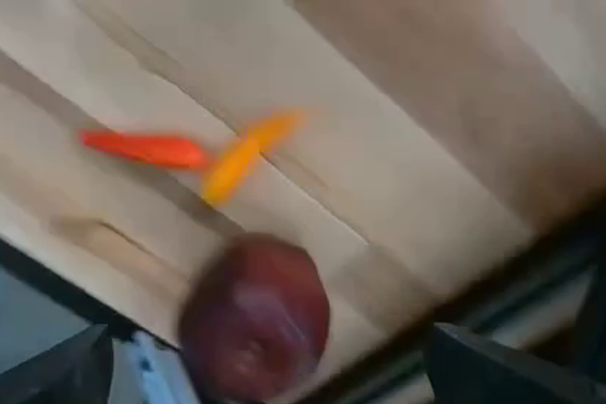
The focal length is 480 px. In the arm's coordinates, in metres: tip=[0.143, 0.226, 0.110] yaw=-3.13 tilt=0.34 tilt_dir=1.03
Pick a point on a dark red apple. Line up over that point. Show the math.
Dark red apple: at (255, 318)
Spot straight below the gripper: (309, 143)
Error right in the picture ≈ -0.013 m
Error up in the picture ≈ -0.044 m
Picture right, in the arm's axes = (cos(yaw), sin(yaw)) = (cos(-3.13), sin(-3.13)) = (-1.000, -0.012)
Picture up, in the arm's axes = (-sin(yaw), cos(yaw)) = (0.012, -1.000)
Move = error right · picture right + error up · picture up = -0.013 · (-1.000, -0.012) + (-0.044) · (0.012, -1.000) = (0.012, 0.044) m
Goal = tip + move = (0.143, 0.226) + (0.012, 0.044) = (0.155, 0.270) m
Distance to move = √(0.012² + 0.044²) = 0.046 m
Lined up to begin with (within 0.02 m)? 0.046 ≥ 0.02, so no
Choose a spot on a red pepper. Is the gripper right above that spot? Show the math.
Red pepper: at (163, 150)
Spot straight below the gripper: (309, 143)
Error right in the picture ≈ -0.062 m
Error up in the picture ≈ -0.003 m
Picture right, in the arm's axes = (cos(yaw), sin(yaw)) = (cos(-3.13), sin(-3.13)) = (-1.000, -0.012)
Picture up, in the arm's axes = (-sin(yaw), cos(yaw)) = (0.012, -1.000)
Move = error right · picture right + error up · picture up = -0.062 · (-1.000, -0.012) + (-0.003) · (0.012, -1.000) = (0.062, 0.004) m
Goal = tip + move = (0.143, 0.226) + (0.062, 0.004) = (0.205, 0.230) m
Distance to move = √(0.062² + 0.004²) = 0.062 m
Lined up (within 0.02 m)? 0.062 ≥ 0.02, so no
